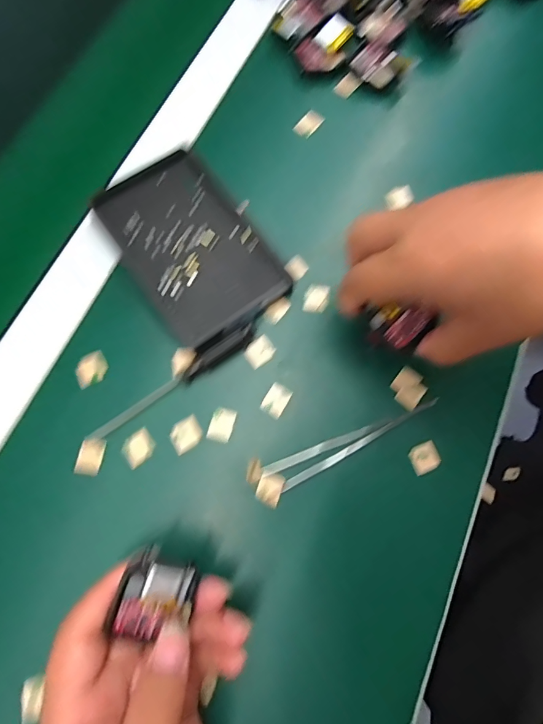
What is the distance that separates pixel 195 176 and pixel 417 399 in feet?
0.75

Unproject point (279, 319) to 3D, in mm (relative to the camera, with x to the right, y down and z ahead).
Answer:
(6, -31, 298)

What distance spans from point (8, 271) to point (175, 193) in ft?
0.71

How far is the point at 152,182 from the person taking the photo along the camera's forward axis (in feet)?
1.00

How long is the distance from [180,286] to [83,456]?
0.427 ft

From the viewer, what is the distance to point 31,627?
0.28m

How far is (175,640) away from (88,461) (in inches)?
4.85

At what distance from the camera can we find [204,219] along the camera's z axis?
302mm

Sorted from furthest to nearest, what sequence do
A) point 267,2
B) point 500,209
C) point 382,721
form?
point 267,2
point 382,721
point 500,209

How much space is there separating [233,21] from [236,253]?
0.24m

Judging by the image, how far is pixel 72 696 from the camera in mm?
179

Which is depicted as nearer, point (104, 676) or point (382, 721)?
point (104, 676)

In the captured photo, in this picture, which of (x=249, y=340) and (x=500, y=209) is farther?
(x=249, y=340)

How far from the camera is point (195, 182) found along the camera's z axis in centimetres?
30.6

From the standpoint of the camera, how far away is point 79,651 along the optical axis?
18.7 cm

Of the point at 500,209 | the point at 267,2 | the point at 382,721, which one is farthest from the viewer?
the point at 267,2

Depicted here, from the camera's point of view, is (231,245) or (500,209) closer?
(500,209)

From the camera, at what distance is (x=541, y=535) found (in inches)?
15.77

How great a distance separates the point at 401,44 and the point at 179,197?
0.26 m

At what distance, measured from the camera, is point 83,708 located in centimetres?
17.9

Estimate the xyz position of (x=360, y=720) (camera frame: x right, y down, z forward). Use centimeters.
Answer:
(5.7, 23.2, 26.6)

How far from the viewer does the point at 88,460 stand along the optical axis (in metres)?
0.27

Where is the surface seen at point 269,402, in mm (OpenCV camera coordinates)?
(-1, 28, 283)
